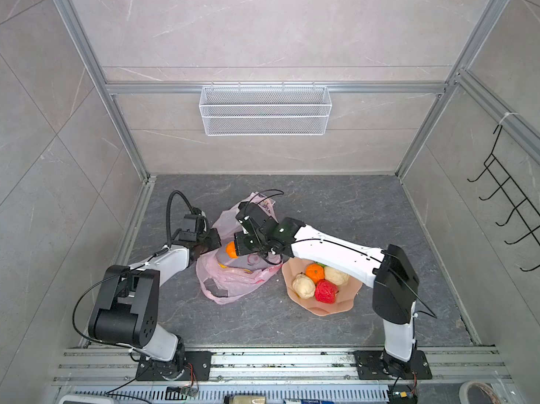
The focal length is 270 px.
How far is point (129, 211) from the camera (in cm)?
116.2
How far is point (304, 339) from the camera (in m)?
0.797
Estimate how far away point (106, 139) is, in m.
0.977
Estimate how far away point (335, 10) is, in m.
0.772
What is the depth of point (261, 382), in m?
0.730
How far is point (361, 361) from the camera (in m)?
0.754
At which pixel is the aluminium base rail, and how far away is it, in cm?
(476, 375), 74.6 cm
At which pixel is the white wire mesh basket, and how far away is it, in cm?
(239, 103), 93.8 cm
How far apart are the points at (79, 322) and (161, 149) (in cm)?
85.4
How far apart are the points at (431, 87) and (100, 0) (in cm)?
108.3
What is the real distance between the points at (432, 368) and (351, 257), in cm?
53.8
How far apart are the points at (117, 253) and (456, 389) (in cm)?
116.2
